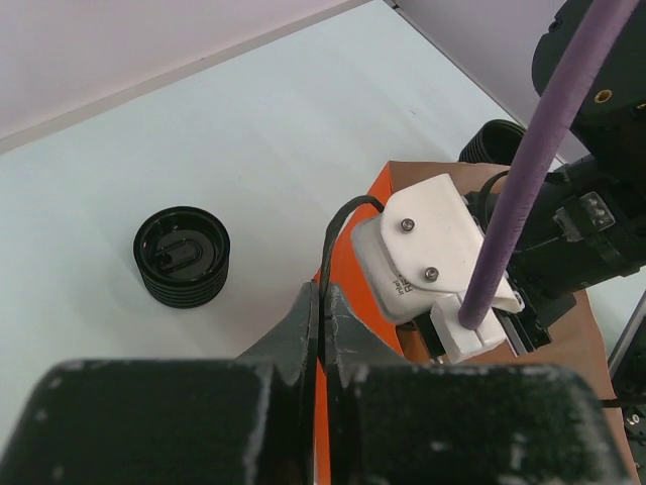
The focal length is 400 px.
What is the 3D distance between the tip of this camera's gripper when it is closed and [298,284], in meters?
0.333

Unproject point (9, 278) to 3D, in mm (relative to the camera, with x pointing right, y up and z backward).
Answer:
(-326, -34, -401)

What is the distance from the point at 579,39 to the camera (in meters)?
0.078

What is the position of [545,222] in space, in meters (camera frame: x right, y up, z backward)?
(0.103, 0.011, -0.183)

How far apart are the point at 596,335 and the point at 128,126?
556 mm

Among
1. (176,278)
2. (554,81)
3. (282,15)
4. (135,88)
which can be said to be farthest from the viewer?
(282,15)

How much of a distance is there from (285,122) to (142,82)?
0.670 feet

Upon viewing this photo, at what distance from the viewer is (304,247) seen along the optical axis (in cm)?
50.3

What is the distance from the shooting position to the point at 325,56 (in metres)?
0.662

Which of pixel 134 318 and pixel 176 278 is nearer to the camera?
pixel 176 278

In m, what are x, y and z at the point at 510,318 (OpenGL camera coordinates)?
(0.083, -0.033, -0.178)

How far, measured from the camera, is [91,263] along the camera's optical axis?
1.403ft

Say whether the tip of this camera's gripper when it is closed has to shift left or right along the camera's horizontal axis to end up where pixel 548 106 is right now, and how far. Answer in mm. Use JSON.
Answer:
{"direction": "right", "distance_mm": 49}

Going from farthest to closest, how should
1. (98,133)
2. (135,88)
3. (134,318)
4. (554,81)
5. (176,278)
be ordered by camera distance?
(135,88) > (98,133) > (134,318) > (176,278) > (554,81)

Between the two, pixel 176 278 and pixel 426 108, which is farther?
pixel 426 108

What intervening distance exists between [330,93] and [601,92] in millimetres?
548

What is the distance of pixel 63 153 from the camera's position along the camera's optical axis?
1.550 ft

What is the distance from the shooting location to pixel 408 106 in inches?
26.06

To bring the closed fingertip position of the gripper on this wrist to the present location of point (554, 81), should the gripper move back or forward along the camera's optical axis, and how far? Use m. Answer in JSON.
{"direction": "back", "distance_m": 0.068}

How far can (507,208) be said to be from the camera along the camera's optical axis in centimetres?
9.5

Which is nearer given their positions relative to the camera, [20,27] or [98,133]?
[20,27]

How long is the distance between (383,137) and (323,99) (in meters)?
0.111

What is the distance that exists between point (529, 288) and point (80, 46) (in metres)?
0.531

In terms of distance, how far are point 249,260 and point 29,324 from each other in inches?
9.04

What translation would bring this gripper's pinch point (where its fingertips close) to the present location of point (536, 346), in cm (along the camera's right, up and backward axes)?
(9.7, -2.8, -2.7)

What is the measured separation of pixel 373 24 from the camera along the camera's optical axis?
0.731 meters

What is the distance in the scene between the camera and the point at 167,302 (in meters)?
0.409
